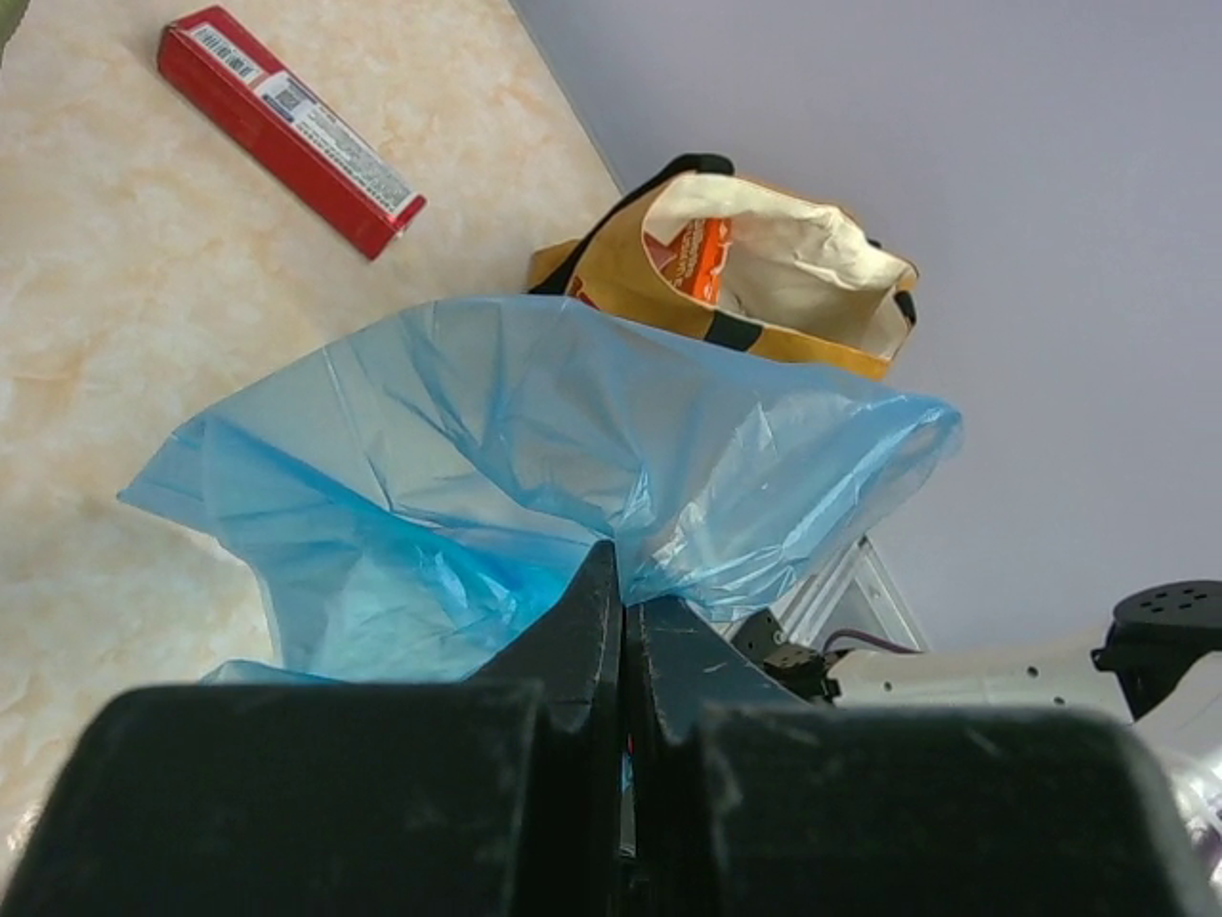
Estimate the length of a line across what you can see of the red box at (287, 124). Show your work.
Actual size ≈ 6.1 cm
Edge pixels: (257, 158), (315, 95)
Apparent size = √((315 - 257)² + (158 - 95)²) = 86 px
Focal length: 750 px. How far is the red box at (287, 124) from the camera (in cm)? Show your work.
Depth = focal length · actual size / apparent size = 750 · 6.1 / 86 = 53.2 cm
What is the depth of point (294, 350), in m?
0.522
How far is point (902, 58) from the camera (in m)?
0.636
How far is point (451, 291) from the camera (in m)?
0.620
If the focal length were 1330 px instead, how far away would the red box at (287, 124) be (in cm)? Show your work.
Depth = focal length · actual size / apparent size = 1330 · 6.1 / 86 = 94.3 cm
